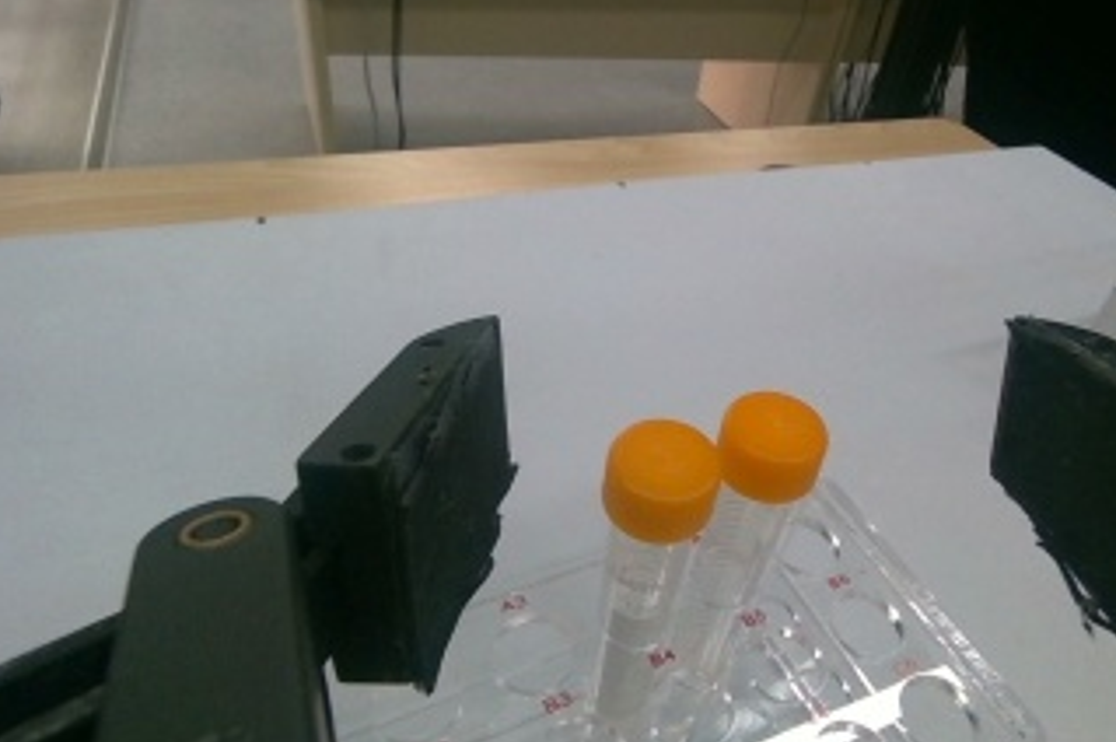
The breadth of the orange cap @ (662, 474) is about 2.0 centimetres.
